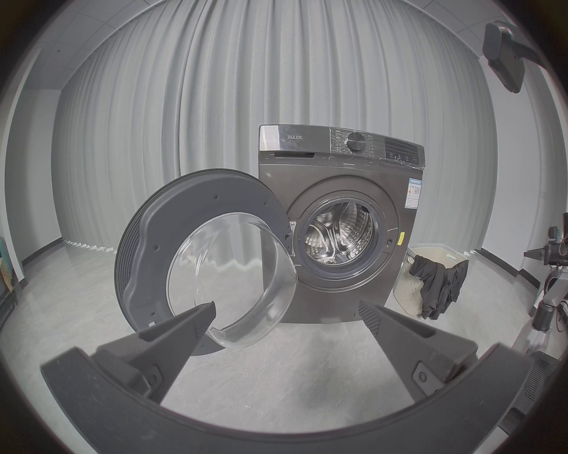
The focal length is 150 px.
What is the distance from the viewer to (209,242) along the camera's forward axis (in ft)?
0.79

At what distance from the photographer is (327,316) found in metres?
0.65

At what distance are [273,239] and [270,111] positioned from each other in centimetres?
87.4

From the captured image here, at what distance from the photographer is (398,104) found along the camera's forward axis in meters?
0.78

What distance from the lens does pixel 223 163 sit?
0.96 m

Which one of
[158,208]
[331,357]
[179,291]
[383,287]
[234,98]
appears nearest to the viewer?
[158,208]

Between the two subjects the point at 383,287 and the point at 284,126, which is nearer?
the point at 284,126

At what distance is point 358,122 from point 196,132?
1.06m

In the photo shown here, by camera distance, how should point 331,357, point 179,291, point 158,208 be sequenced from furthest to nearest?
1. point 331,357
2. point 179,291
3. point 158,208

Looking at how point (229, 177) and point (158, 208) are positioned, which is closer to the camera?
point (158, 208)

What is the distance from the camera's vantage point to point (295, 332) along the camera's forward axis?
25.43 inches

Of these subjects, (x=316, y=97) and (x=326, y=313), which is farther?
(x=316, y=97)

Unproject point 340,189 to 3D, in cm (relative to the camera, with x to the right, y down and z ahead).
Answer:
(18.6, -11.9, 47.3)

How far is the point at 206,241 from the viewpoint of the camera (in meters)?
0.24

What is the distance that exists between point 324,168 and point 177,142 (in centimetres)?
100.7

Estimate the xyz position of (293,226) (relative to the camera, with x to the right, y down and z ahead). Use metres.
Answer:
(0.032, 0.001, 0.518)

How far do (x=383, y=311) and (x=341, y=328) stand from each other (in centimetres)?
77.2

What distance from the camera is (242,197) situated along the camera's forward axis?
0.30 m

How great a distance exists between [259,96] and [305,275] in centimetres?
106.2

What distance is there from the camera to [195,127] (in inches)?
33.18

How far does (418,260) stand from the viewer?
60.6 cm

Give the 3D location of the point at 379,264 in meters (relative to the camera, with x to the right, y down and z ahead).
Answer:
(0.392, 0.157, 0.556)

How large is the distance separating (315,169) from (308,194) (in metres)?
0.08
